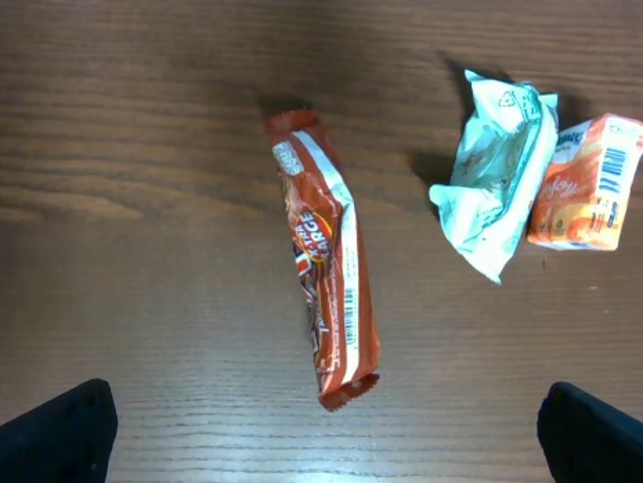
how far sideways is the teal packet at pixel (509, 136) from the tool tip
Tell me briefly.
Maybe 10.6 centimetres to the right.
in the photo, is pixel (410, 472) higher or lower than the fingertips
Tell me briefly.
Pixel (410, 472) is lower in the photo.
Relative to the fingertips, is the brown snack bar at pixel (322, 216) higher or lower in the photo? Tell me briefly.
The brown snack bar at pixel (322, 216) is higher in the photo.
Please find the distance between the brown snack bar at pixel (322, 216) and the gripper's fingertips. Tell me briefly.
16.9 centimetres away.
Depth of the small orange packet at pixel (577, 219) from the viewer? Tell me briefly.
It's roughly 24.8 centimetres from the lens.
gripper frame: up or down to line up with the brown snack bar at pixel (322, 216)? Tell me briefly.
Go down.
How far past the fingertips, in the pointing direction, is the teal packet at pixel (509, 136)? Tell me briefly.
About 18.8 centimetres along the axis.
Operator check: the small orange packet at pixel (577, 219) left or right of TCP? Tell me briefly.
Going by the photo, right.
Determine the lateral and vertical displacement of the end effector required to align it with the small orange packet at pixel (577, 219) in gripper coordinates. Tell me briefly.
You'd move 14.1 centimetres to the right and 2.2 centimetres down.
